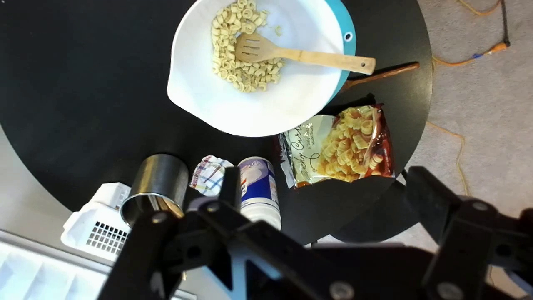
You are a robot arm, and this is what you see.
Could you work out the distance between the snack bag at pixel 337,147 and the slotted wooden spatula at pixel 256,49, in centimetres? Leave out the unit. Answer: 31.7
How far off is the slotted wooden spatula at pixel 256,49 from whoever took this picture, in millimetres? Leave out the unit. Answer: 615
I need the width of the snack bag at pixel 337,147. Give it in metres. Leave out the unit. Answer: 0.165
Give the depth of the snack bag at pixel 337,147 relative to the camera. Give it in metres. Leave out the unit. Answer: 0.766
